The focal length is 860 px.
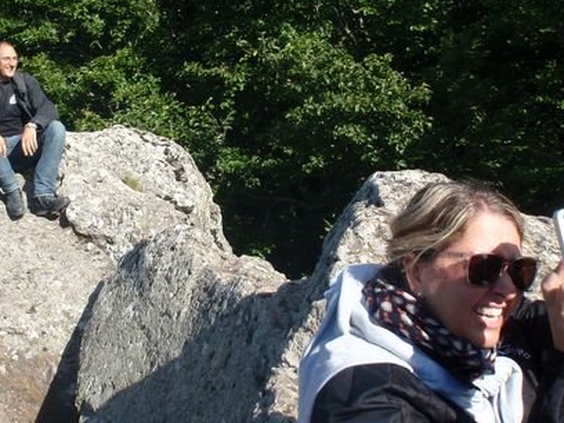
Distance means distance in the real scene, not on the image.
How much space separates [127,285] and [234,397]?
2005 millimetres

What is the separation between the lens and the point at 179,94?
17.1 meters

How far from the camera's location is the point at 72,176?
811 cm

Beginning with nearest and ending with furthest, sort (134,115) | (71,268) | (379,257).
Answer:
(379,257) < (71,268) < (134,115)

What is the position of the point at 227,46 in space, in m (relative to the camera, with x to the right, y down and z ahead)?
(-1.04, -3.14, 16.21)

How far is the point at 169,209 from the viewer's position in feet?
27.5

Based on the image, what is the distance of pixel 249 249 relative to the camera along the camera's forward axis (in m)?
15.3

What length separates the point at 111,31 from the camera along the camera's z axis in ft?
56.6

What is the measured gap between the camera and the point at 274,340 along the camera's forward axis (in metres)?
4.08

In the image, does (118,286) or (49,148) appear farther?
(49,148)

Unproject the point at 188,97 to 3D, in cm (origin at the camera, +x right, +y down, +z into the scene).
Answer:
(-185, -226, 1691)

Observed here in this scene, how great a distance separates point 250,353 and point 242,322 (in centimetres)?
27

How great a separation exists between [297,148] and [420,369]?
1206cm

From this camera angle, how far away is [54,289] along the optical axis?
7.36 m

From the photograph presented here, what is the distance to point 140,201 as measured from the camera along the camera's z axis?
322 inches

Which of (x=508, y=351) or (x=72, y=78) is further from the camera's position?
(x=72, y=78)

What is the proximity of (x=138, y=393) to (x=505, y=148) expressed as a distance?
834 cm

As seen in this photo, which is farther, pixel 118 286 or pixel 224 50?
pixel 224 50

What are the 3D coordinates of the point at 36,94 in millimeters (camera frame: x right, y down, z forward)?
(-2270, -1078, 7747)

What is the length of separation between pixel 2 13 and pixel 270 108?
635cm

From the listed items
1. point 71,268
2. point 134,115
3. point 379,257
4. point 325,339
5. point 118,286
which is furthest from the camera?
point 134,115

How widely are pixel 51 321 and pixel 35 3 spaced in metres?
11.9

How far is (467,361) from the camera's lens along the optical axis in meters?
2.13
